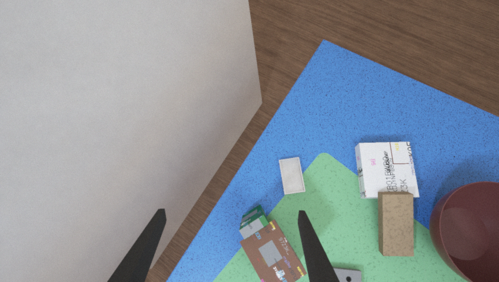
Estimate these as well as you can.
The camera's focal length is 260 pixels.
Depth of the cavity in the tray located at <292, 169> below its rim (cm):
0.8 cm
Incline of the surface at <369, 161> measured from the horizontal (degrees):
0 deg
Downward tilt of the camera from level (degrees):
72 deg
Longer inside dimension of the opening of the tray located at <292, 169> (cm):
6.7 cm
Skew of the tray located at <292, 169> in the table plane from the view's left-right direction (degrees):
83 deg
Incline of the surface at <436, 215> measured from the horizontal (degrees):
84 deg
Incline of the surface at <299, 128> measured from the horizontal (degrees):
0 deg
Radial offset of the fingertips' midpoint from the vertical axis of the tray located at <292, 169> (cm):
10.3 cm
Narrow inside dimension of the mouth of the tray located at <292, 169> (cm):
3.7 cm
